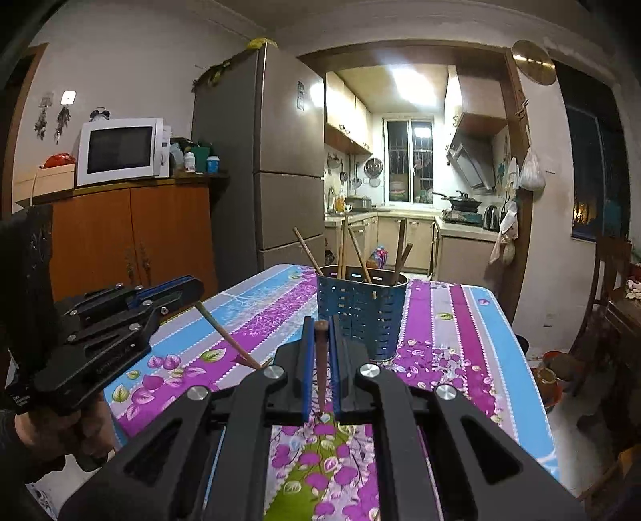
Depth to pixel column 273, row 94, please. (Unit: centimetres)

93.0 centimetres.

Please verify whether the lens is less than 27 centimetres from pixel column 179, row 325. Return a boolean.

False

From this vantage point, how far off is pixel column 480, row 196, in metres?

2.099 metres.

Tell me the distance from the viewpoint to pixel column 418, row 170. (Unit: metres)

3.324 metres.

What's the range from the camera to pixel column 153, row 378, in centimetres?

30.9 centimetres.

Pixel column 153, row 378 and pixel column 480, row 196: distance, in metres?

2.790 metres.

